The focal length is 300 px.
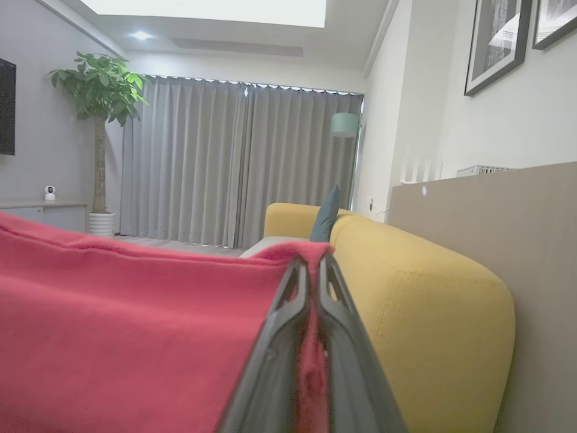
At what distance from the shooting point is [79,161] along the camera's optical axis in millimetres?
3343

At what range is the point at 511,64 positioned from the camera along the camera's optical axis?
1.119 meters

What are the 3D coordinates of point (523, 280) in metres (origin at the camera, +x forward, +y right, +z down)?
(0.570, 0.492, 0.133)

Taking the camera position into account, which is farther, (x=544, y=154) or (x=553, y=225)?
(x=544, y=154)

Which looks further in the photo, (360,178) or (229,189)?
(229,189)

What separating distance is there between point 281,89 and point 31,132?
2.609 m

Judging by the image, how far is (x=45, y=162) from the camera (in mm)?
2934

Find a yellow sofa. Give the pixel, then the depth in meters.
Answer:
(424,300), 0.546 meters

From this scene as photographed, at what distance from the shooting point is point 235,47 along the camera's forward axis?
3.731 metres

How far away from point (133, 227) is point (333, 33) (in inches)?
134.21

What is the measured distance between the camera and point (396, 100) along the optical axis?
1.932 metres

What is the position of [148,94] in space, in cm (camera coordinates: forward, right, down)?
(400.9, -178.3, -154.5)

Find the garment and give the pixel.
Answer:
(76,313)

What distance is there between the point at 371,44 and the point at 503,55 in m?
2.324

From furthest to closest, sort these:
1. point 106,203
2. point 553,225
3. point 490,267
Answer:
point 106,203
point 490,267
point 553,225

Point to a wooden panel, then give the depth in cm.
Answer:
[574,253], 45.9 cm

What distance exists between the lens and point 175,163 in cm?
404.1

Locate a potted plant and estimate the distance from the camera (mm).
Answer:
[99,89], 3151 mm

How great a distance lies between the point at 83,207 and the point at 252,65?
2.527 metres

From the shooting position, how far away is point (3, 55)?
2460 mm

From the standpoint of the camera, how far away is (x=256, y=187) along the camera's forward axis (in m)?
3.976
